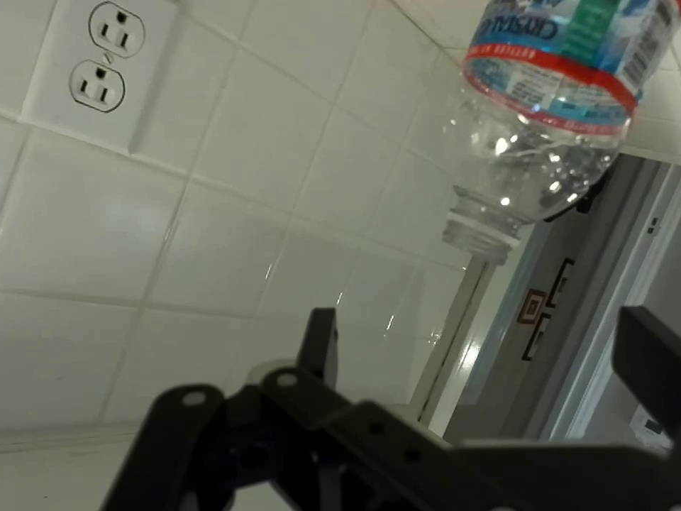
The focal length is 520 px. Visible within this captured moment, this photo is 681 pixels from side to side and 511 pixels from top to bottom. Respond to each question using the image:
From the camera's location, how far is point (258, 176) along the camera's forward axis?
471mm

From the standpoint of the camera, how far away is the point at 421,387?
78.5 cm

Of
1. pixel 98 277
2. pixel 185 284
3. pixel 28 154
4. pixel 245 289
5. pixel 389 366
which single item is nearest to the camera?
pixel 28 154

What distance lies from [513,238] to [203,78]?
1.015 feet

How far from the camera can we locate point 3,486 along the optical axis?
38.2cm

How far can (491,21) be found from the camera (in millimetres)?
168

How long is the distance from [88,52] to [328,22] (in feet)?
0.654

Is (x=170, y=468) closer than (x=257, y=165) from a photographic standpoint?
Yes

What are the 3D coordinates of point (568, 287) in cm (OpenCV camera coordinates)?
(69.1, 9.6, 152.6)

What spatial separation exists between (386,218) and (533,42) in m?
0.446

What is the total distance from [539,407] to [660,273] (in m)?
0.490

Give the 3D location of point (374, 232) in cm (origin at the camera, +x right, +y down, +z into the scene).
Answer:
(3.9, -2.6, 59.7)

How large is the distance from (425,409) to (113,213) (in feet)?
1.853

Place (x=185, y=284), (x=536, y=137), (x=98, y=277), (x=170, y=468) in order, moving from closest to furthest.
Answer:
(x=170, y=468)
(x=536, y=137)
(x=98, y=277)
(x=185, y=284)

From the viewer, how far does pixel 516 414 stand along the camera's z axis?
4.959ft

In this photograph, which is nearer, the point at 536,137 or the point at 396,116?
the point at 536,137

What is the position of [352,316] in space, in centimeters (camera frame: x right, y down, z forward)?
(1.5, 7.3, 62.2)

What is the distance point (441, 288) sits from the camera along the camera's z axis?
0.729m

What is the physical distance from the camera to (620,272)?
1.342 m

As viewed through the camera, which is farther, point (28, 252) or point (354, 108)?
point (354, 108)

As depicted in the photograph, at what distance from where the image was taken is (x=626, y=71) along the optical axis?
15.3 centimetres

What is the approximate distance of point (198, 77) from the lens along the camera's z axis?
406mm
